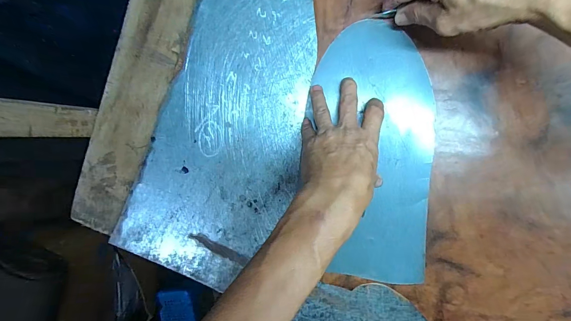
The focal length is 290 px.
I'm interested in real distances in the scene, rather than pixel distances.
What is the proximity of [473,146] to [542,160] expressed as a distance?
0.248ft

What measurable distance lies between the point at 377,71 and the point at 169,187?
302 mm

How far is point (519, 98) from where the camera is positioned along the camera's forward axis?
32.9 cm

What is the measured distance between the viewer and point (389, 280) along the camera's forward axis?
0.365 metres

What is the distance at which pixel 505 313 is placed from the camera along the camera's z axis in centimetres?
35.0

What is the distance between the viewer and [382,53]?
1.129 ft

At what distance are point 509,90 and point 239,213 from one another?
0.350 meters

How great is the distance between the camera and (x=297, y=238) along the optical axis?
9.03 inches

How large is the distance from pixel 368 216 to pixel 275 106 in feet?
0.592

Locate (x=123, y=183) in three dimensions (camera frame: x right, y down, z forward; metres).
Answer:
(-0.225, 0.032, 0.408)

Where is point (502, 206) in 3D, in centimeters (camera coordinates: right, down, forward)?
(25.3, 5.4, 34.1)

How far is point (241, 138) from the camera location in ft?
1.232

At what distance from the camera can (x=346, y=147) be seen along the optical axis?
0.908ft

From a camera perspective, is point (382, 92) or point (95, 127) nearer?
point (382, 92)

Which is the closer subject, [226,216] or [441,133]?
[441,133]

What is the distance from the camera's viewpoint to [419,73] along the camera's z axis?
0.341 meters

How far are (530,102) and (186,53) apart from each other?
16.07 inches

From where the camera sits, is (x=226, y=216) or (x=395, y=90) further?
(x=226, y=216)

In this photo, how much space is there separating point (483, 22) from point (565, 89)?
16.8 cm

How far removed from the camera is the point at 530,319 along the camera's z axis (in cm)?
34.6

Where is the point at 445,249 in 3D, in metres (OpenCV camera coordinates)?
(0.194, 0.108, 0.355)
